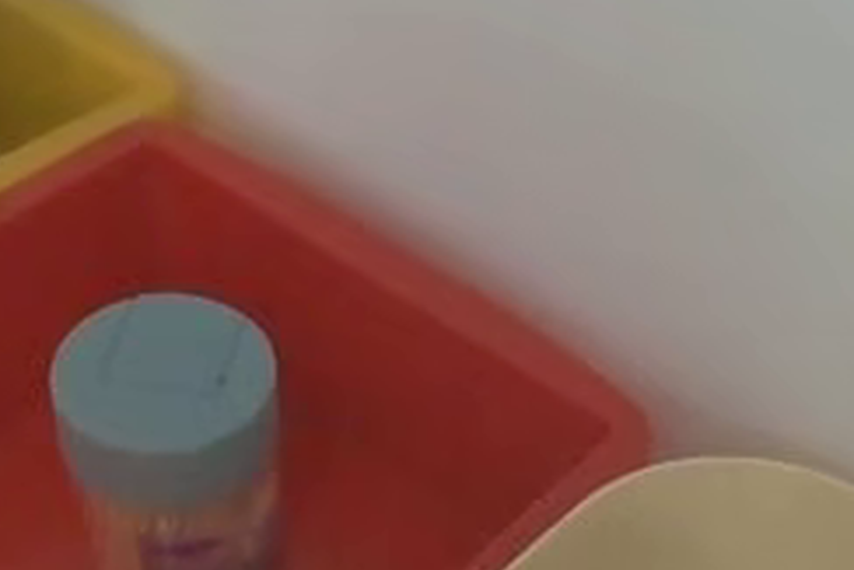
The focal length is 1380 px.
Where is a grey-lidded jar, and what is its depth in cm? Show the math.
Position in the image: (162, 382)
Edge pixels: (74, 477), (273, 465)
Size in pixels = sqrt((273 - 74)**2 + (477 - 465)**2) = 199 px
Actual size ~ 4.3 cm
Depth = focal length * actual size / size in pixels = 1380 * 4.3 / 199 = 29.8 cm
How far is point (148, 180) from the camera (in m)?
0.384
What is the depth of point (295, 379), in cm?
39.1
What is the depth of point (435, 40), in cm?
33.9
